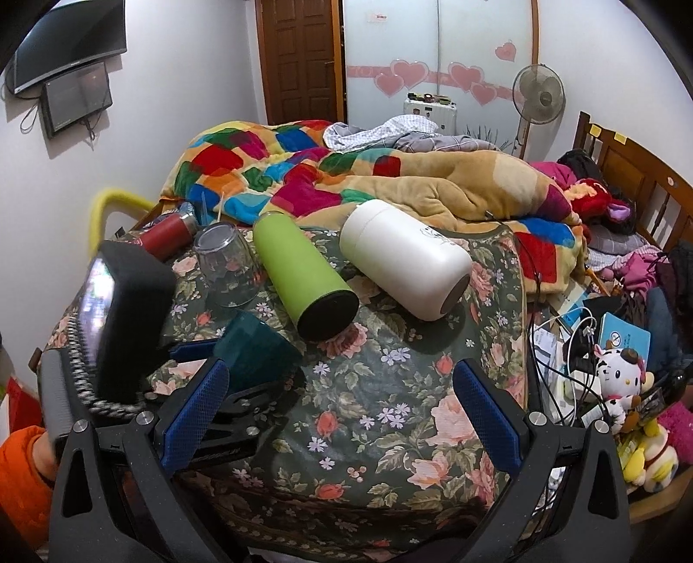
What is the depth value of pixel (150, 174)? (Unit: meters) 1.227 m
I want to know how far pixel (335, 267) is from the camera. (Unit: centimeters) 33.9 cm
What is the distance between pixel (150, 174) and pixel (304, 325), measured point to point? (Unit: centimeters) 165.2 cm
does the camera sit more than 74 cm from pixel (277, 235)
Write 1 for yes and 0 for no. 0
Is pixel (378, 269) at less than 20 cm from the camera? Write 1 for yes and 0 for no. 0
